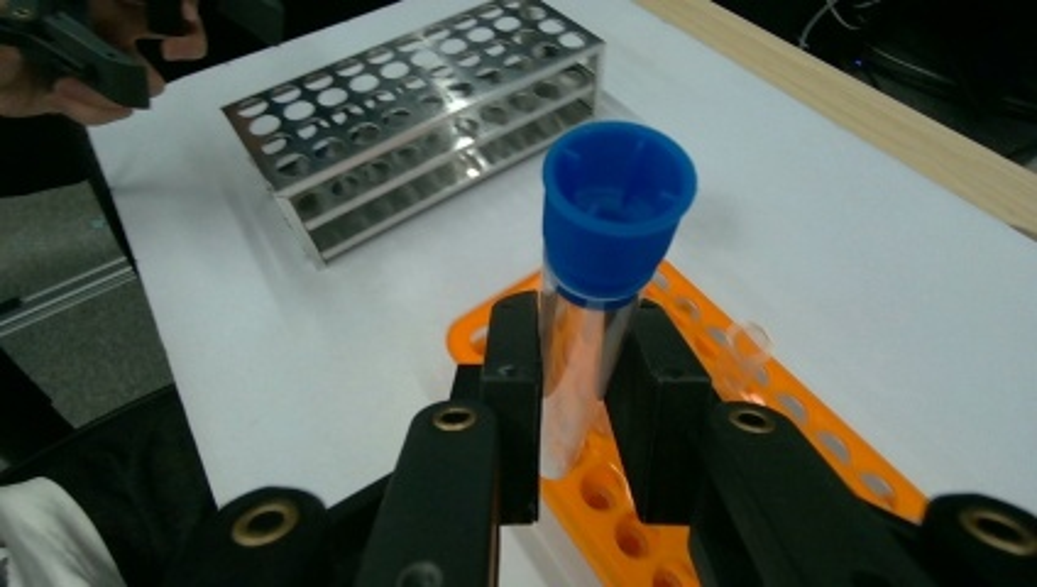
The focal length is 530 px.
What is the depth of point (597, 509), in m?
0.22
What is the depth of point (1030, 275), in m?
0.33
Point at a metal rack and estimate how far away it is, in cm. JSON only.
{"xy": [397, 125], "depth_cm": 33.1}
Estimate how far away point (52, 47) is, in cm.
22.7
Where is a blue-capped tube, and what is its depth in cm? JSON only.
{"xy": [617, 167], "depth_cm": 5.4}
